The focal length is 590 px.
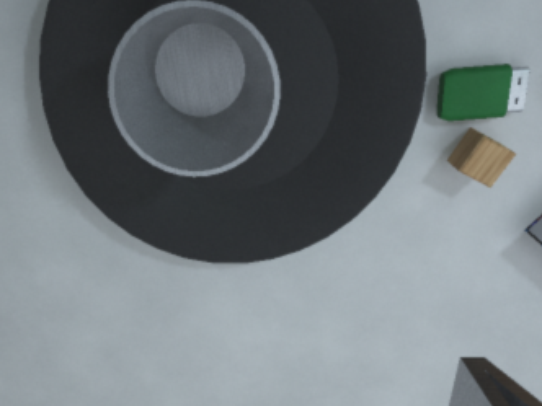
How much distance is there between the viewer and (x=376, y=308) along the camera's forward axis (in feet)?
1.523

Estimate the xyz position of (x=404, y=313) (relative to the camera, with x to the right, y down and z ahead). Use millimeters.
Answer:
(103, 88, 467)

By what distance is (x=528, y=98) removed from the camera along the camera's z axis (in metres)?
0.413

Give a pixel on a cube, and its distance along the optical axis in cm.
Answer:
(480, 157), 39.8 cm

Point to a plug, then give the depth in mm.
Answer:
(482, 92), 396 mm

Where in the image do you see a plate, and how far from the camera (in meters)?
(312, 28), 0.383 meters

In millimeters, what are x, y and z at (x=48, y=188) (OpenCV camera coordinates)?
(-159, -10, 411)

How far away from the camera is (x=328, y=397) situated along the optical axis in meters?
0.493

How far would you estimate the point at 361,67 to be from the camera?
0.389 metres

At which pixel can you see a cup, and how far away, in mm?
[193, 88], 387 mm

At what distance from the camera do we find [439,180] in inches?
16.91

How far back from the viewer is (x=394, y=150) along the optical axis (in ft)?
1.315

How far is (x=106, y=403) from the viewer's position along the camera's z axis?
1.581 feet

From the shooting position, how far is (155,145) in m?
0.337
